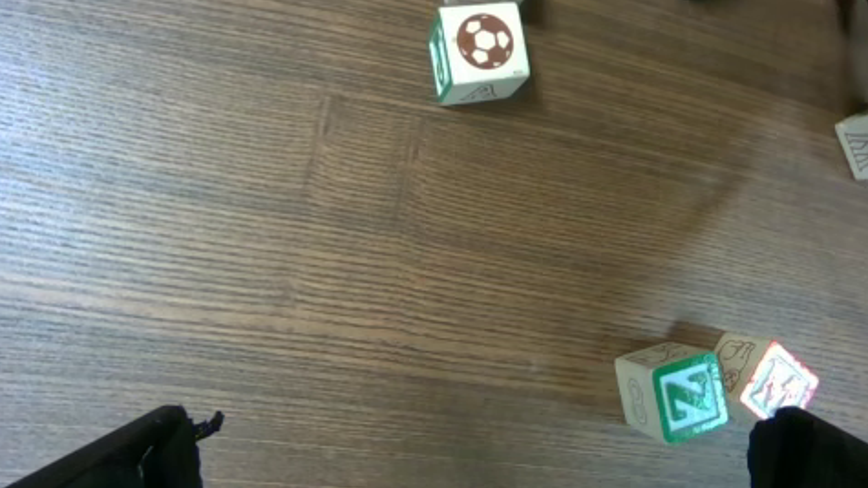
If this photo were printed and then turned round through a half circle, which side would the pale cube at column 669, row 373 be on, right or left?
Left

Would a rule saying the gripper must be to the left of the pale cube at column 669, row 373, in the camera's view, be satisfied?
Yes

